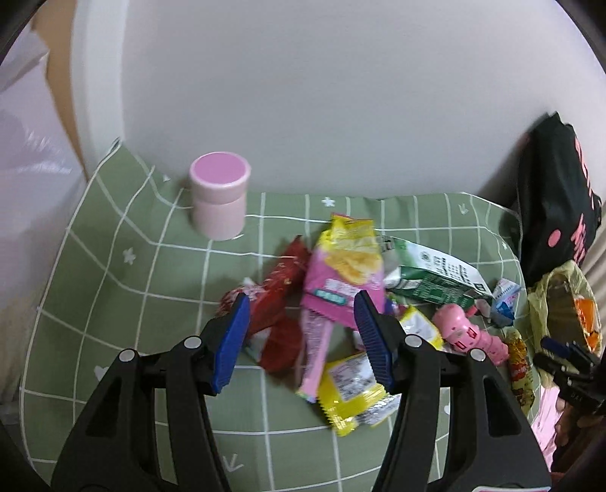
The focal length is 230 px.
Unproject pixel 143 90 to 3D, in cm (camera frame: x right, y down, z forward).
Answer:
(-15.9, -15.6, 15.8)

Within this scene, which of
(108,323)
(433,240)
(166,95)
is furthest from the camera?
(433,240)

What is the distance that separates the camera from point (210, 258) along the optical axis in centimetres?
20.2

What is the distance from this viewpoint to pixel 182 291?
17.6cm

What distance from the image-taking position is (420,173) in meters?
0.278

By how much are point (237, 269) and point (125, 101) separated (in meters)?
0.218

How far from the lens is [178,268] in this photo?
0.187 meters

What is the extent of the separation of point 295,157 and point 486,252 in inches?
11.64

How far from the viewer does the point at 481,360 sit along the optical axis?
0.057 metres

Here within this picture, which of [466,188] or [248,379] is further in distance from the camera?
[466,188]

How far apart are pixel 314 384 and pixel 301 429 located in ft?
0.130

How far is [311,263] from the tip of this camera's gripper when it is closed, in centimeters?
6.7

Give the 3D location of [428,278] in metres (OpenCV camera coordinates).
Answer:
(0.132, 0.035, 0.212)

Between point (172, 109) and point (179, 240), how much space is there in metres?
0.138

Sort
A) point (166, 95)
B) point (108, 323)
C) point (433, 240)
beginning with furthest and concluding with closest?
point (433, 240), point (166, 95), point (108, 323)

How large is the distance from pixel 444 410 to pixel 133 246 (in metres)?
0.331

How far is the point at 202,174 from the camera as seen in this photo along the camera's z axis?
7.01 inches

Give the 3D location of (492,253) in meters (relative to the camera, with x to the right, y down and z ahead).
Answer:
(0.282, 0.013, 0.255)

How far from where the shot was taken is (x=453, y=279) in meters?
0.213

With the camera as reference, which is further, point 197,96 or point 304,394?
point 197,96

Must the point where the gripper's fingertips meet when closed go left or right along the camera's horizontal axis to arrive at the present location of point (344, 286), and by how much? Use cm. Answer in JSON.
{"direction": "right", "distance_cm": 3.4}

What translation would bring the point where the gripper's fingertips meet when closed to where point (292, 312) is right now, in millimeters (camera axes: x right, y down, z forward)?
(-6, 22, 60)

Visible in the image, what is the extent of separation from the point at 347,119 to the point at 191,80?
168 millimetres

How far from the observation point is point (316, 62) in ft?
0.566

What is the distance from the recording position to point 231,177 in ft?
0.604

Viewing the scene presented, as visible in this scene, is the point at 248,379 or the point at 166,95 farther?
the point at 166,95

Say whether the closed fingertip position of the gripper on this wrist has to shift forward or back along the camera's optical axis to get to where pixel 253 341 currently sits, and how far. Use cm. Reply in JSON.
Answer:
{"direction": "forward", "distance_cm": 2.3}
